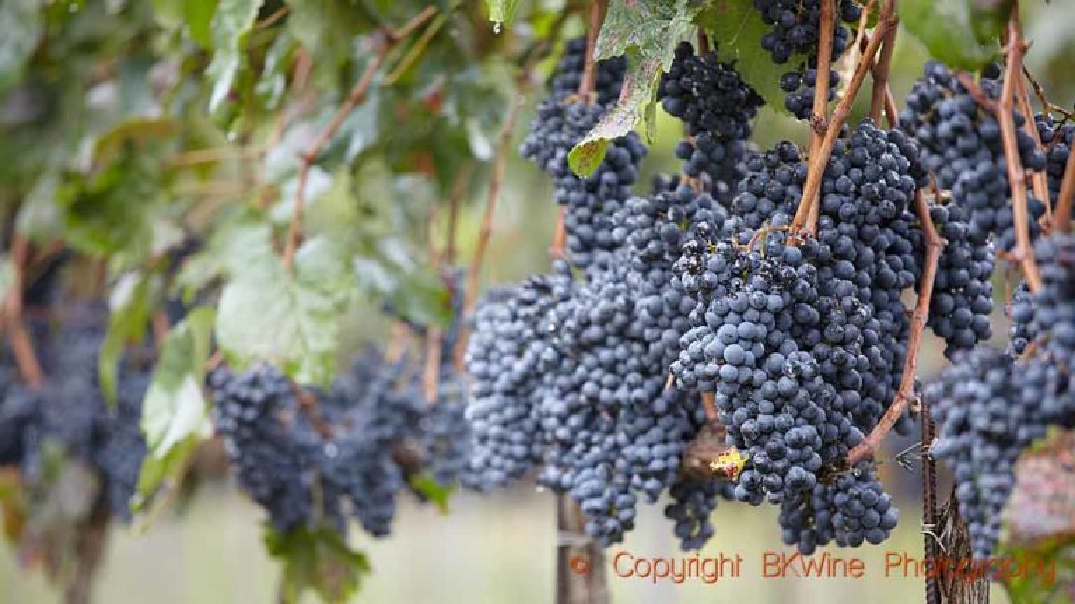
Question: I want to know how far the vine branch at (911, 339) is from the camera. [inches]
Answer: 35.4 inches.

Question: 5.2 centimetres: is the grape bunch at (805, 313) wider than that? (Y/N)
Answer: Y.

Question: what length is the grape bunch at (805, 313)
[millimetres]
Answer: 201 millimetres.

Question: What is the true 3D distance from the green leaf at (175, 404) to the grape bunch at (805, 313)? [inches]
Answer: 22.5 inches.

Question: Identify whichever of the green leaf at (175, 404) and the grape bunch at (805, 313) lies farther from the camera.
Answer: The green leaf.

